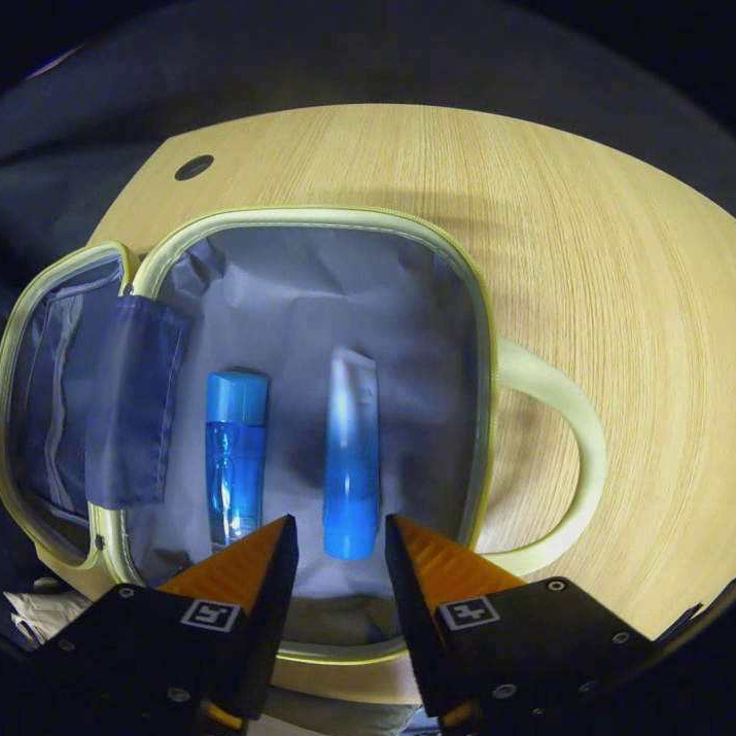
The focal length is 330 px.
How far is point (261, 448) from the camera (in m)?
0.211
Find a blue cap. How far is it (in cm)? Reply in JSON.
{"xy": [236, 398], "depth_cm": 20.4}
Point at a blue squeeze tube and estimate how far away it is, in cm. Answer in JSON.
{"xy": [350, 463], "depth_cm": 17.7}
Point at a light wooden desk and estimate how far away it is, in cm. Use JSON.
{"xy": [599, 257], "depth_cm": 19.4}
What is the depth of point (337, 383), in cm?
19.5
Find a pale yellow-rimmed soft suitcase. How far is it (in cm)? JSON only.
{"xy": [392, 222], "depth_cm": 16.2}
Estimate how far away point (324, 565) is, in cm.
19.2
